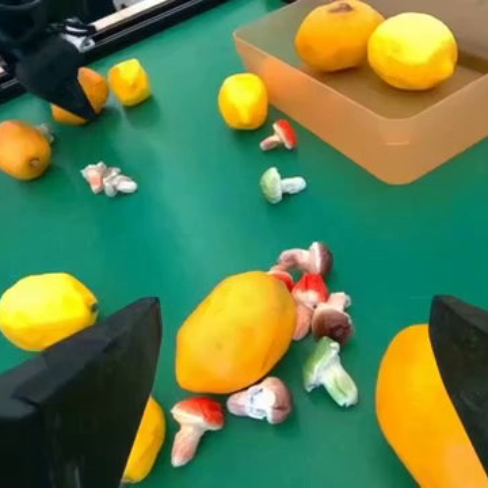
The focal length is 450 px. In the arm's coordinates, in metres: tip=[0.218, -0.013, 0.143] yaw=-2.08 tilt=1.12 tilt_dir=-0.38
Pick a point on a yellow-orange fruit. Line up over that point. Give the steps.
Yellow-orange fruit: pixel (236, 330)
Spot straight below the gripper: (355, 484)
Error right in the picture ≈ -0.049 m
Error up in the picture ≈ 0.064 m
Picture right, in the arm's axes = (cos(yaw), sin(yaw)) = (cos(-2.08), sin(-2.08)) = (-0.487, -0.873)
Picture up, in the arm's axes = (-sin(yaw), cos(yaw)) = (0.873, -0.487)
Move = error right × picture right + error up × picture up = -0.049 × (-0.487, -0.873) + 0.064 × (0.873, -0.487) = (0.080, 0.012) m
New position = tip + move = (0.218, -0.013) + (0.080, 0.012) = (0.298, -0.001) m
Length of the move = √(0.080² + 0.012²) = 0.081 m
Lined up before moving (within 0.02 m)? 0.081 ≥ 0.02, so no
